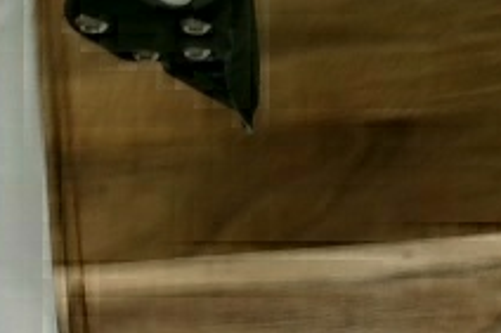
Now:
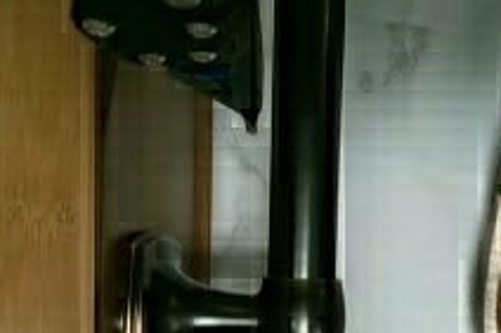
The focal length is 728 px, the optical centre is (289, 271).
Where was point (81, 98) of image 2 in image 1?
out of view
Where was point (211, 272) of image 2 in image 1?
out of view
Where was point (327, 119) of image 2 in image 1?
out of view
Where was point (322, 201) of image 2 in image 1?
out of view
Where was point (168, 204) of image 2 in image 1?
out of view
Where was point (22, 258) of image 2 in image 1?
out of view
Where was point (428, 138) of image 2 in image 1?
[6, 245]
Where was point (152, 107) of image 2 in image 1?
out of view
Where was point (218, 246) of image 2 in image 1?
out of view
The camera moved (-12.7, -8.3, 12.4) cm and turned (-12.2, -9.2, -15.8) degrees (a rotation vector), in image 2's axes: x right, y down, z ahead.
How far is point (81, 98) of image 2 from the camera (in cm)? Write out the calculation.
Match in image 1: out of view, so can't triangulate
Estimated depth ≈ 17.8 cm
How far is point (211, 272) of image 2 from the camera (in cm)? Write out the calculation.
Match in image 1: out of view, so can't triangulate
Estimated depth ≈ 30.3 cm
